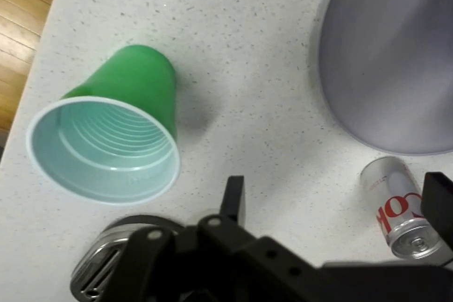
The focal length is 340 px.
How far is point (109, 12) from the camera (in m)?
0.276
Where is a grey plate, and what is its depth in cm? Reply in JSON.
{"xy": [409, 101], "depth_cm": 35.1}
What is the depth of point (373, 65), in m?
0.323
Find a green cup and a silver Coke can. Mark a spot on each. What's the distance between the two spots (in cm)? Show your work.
Green cup: at (102, 147), depth ≈ 27.0 cm
Silver Coke can: at (392, 196), depth ≈ 35.6 cm
Difference in the image plane ≈ 26.6 cm
Depth difference = 35.6 - 27.0 = 8.6 cm
Distance = √(difference in the image plane² + depth difference²) = √(26.6² + 8.6²) = 28.0 cm
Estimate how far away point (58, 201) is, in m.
0.405
